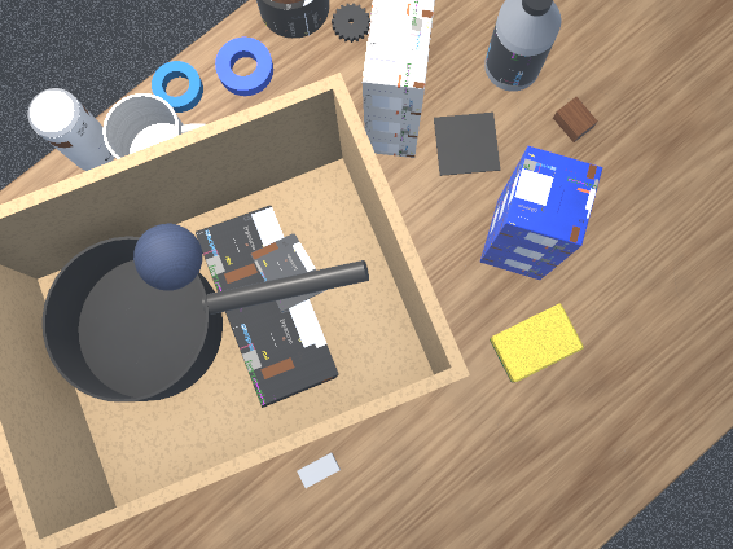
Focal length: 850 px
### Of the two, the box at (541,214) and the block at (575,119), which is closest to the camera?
Of the two, the box at (541,214) and the block at (575,119), the one nearest the camera is the box.

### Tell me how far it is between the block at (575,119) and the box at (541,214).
Measured point to point, the block at (575,119) and the box at (541,214) are 25.1 cm apart.

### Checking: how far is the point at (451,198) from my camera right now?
The estimated depth of the point at (451,198) from the camera is 99.0 cm.

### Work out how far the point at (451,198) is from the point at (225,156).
The Euclidean distance from the point at (451,198) to the point at (225,156) measures 28.2 cm.

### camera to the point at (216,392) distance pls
The camera is separated from the point at (216,392) by 95.5 cm.

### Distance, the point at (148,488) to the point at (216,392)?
The estimated distance from the point at (216,392) to the point at (148,488) is 12.6 cm.

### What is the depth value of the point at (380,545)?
The estimated depth of the point at (380,545) from the camera is 92.9 cm.

